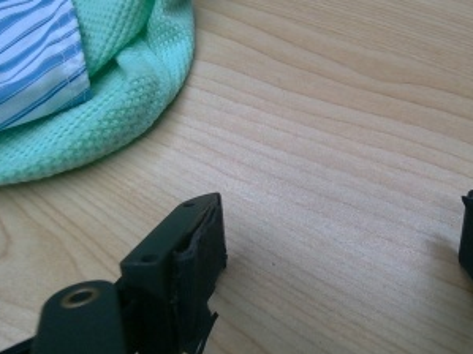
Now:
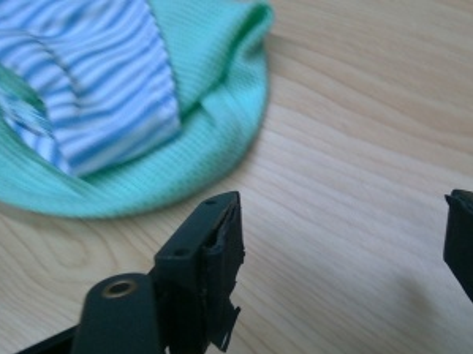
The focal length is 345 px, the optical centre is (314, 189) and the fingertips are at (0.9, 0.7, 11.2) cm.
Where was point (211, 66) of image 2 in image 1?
[127, 18]
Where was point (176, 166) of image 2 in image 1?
[85, 128]
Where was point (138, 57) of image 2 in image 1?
[37, 9]
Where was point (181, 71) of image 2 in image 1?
[89, 24]
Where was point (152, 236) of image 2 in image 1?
[55, 205]
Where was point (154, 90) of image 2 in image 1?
[56, 44]
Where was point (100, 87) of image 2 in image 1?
out of view
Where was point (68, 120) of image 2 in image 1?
out of view
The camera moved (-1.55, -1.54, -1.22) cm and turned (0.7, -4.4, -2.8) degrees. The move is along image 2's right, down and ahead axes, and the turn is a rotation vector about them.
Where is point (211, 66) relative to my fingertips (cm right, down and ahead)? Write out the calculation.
In image 1: (127, 18)
Lens distortion: small
With the camera's turn undone = (127, 18) rotated by (-0.7, 4.4, 2.8) degrees = (169, 21)
Disparity in y = 21 - 66 = -45 px
Pixels from centre = 21 - 189 = -168 px
Depth = (focal length * move down - pixels from centre * move ahead) / disparity = (345 * (-1.54) - (-168) * (-1.22)) / (-45) = (-531.3 - 204.96) / (-45) = -736.26 / (-45) = 16.4 cm
Right of the camera = (x - centre x) * depth / focal length = (211 - 314) * 16.4 / 345 = -4.9 cm
Down from the camera = (y - centre y) * depth / focal length = (66 - 189) * 16.4 / 345 = -5.8 cm
From the fingertips = (right, down, depth) - fingertips = (-4.9, -5.8, 16.4) - (0.9, 0.7, 11.2) = (-5.8, -6.5, 5.2) cm
Would the fingertips close on that exact spot? no
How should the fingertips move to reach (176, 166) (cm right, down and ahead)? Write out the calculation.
In image 1: (85, 128)
Lens distortion: small
With the camera's turn undone = (85, 128) rotated by (-0.7, 4.4, 2.8) degrees = (125, 125)
Disparity in x = 125 - 176 = -51 px
Pixels from centre = 125 - 314 = -189 px
Depth = (focal length * move right - pixels from centre * move ahead) / disparity = (345 * (-1.55) - (-189) * (-1.22)) / (-51) = (-534.75 - 230.58) / (-51) = -765.33 / (-51) = 15.0 cm
Right of the camera = (x - centre x) * depth / focal length = (176 - 314) * 15.0 / 345 = -6.0 cm
Down from the camera = (y - centre y) * depth / focal length = (166 - 189) * 15.0 / 345 = -1.0 cm
From the fingertips = (right, down, depth) - fingertips = (-6.0, -1.0, 15.0) - (0.9, 0.7, 11.2) = (-6.9, -1.7, 3.8) cm
Would the fingertips close on that exact spot? no
